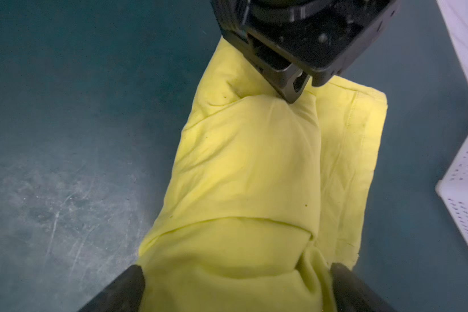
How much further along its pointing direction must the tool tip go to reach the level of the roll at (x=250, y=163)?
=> 55 millimeters.
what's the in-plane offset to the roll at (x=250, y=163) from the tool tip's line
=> Right by 8 millimeters and up by 34 millimeters.
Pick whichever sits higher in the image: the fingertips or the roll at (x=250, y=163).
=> The roll at (x=250, y=163).
